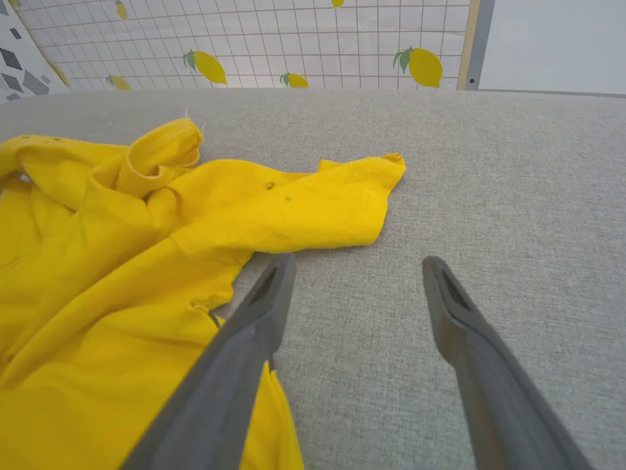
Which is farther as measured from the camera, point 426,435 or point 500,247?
point 500,247

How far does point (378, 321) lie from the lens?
15.8 cm

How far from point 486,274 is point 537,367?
0.165 feet

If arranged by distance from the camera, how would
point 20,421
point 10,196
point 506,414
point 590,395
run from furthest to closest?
point 10,196 → point 20,421 → point 590,395 → point 506,414

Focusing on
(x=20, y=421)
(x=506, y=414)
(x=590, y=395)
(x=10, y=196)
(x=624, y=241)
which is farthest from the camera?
(x=10, y=196)

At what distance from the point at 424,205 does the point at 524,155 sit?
101mm

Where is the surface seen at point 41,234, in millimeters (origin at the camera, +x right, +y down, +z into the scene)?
(-179, -1, 223)

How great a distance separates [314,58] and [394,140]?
23.78 inches

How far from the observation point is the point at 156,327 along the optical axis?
156mm

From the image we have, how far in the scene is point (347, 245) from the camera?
0.181m

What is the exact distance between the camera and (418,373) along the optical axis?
5.51 inches

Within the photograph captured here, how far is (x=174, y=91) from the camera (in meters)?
0.404

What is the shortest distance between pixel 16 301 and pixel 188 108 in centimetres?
25.4

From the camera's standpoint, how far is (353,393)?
0.140 metres

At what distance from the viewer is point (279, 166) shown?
0.254 metres

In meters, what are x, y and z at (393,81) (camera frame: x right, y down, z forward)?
(0.191, -0.362, 0.735)

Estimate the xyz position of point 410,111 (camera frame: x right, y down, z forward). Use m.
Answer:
(0.093, -0.117, 0.296)

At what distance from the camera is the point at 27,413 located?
0.146 metres

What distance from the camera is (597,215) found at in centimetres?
17.8

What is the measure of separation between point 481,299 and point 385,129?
0.577 ft

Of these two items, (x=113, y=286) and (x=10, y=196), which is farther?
(x=10, y=196)

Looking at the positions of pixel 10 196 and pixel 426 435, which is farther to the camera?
pixel 10 196

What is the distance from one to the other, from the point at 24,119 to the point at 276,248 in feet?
1.432
